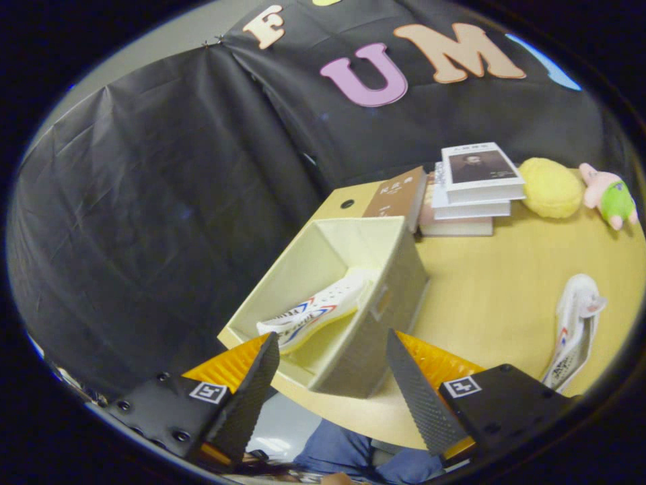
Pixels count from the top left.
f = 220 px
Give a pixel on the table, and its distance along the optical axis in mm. (490, 296), 282 mm
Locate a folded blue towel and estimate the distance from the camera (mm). I don't see a folded blue towel.
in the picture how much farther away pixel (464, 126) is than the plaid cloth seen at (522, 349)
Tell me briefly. This photo doesn't show any plaid cloth.
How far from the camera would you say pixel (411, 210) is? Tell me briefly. The depth is 472 mm.
